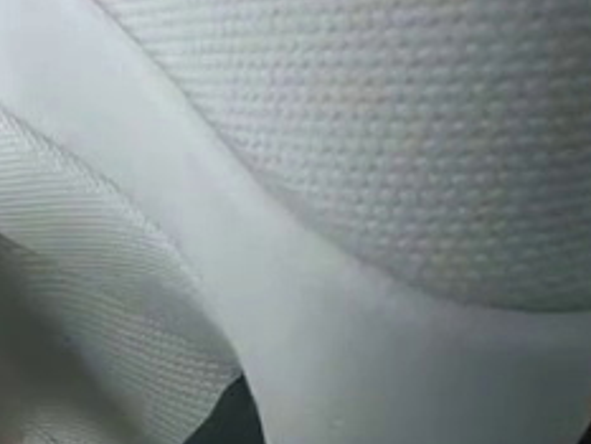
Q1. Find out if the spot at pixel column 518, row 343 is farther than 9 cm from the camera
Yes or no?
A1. No

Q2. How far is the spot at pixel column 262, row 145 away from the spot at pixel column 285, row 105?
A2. 0.4 cm

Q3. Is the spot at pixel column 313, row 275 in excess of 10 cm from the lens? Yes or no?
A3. No

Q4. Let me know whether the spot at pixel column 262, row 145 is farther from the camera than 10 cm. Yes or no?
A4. No

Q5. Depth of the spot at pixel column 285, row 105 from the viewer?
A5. 6.2 cm

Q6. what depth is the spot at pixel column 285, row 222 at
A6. 6.5 cm

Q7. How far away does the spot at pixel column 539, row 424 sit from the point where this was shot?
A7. 6.7 cm

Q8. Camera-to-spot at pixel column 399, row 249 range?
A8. 6.0 cm

